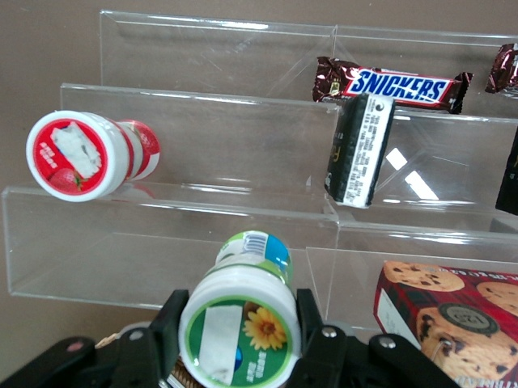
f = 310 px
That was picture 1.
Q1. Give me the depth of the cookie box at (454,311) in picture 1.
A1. approximately 153 millimeters

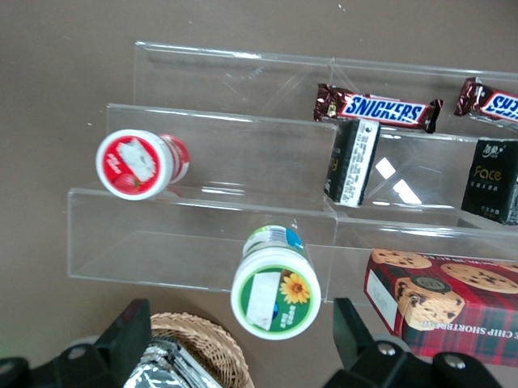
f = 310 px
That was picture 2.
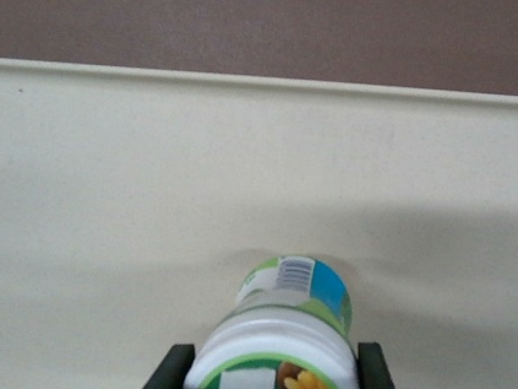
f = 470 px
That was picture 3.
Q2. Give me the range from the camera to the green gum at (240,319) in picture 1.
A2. approximately 127 millimeters

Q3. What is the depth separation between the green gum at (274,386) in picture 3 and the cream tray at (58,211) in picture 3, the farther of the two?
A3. approximately 122 millimeters

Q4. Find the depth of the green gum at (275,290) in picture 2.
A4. approximately 184 millimeters

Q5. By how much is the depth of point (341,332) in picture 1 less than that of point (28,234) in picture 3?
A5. 153 millimeters

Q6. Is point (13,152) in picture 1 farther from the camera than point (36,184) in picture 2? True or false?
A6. false

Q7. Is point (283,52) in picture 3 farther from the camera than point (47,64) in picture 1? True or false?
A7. false

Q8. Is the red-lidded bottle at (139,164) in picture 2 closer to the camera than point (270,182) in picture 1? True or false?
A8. true

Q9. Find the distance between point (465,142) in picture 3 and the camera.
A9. approximately 216 millimeters

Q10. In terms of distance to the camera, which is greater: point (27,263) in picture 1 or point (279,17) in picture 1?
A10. point (279,17) in picture 1

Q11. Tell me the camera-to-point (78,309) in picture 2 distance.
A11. approximately 440 millimeters

